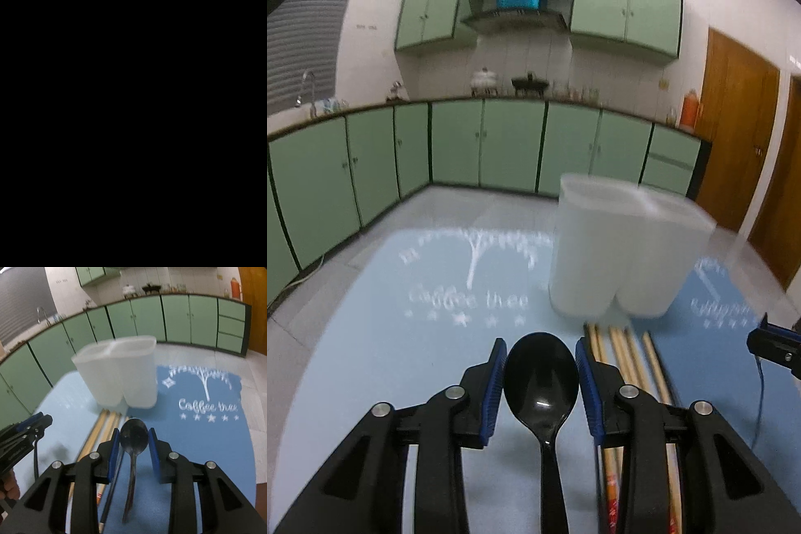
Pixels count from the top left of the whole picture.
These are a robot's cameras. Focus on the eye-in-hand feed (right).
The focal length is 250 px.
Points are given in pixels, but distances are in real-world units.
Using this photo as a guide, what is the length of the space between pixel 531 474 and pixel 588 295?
0.167 meters

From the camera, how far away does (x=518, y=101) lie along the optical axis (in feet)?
4.868

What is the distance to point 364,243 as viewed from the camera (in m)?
1.234

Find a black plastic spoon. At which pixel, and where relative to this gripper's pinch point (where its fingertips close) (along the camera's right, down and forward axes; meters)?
(541, 382), offset (0.000, 0.011, -0.024)

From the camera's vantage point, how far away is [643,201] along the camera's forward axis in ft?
0.681

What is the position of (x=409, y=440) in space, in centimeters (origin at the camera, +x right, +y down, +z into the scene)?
(-4.3, 5.7, 6.2)

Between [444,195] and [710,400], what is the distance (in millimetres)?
2010

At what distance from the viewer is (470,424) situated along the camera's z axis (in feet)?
0.219

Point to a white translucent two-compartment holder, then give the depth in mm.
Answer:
(628, 255), 211 mm

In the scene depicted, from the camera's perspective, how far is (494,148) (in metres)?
1.734

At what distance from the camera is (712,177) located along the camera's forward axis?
186.8cm

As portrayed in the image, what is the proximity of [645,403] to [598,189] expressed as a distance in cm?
20.8

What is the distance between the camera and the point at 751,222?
6.160 feet

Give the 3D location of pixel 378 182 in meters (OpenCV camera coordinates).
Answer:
(-1.004, -0.553, 1.340)

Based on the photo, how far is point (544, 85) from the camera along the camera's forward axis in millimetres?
1580

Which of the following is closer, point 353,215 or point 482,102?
point 353,215

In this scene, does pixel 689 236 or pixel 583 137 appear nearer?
pixel 689 236

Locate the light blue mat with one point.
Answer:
[385, 353]

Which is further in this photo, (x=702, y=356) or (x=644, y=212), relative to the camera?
(x=702, y=356)

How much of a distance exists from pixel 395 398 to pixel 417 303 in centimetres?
10.9
